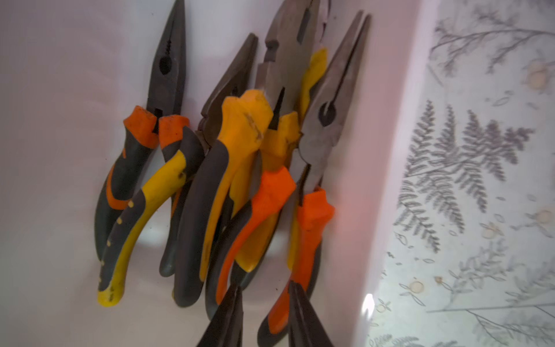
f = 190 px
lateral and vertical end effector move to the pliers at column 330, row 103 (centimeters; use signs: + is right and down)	[2.8, -7.7]
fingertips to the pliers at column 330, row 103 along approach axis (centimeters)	3.4
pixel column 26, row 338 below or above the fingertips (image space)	below
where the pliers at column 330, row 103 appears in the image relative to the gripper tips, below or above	above
